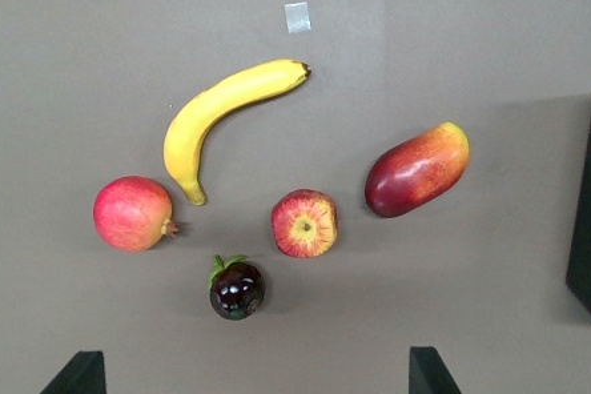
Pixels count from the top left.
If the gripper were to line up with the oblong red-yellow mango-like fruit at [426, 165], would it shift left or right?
right
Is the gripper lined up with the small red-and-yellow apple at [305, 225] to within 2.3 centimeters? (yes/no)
no
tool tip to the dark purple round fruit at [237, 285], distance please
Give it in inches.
15
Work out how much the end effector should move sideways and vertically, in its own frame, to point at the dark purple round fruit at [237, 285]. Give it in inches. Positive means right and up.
-2, -4
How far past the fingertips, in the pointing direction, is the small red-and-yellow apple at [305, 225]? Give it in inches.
13
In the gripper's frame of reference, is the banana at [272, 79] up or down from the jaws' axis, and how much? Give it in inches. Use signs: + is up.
5
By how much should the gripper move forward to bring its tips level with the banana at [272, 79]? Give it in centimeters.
37
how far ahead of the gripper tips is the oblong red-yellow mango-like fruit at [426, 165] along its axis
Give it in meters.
0.34
